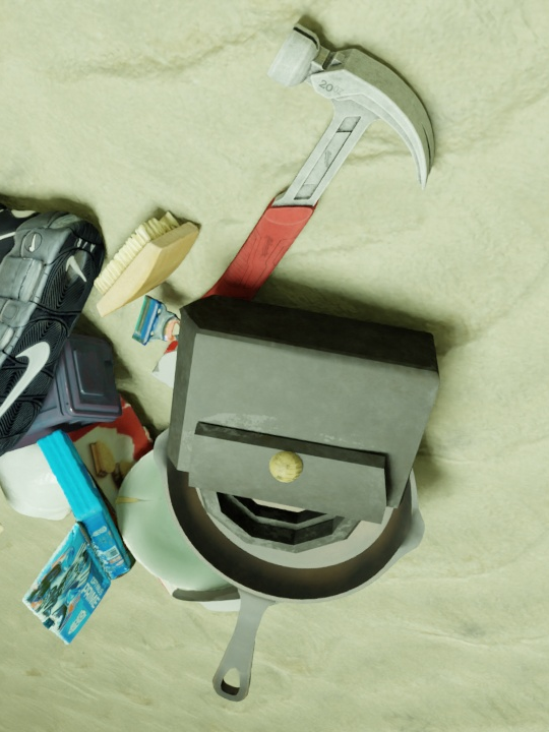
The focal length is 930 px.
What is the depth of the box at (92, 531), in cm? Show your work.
Opposite edges: (65, 432), (48, 629)
Real span ≈ 19.8 cm
Span in pixels = √((65 - 48)² + (629 - 432)²) = 198 px
Depth = focal length × real span / span in pixels = 930 × 19.8 / 198 = 93.0 cm
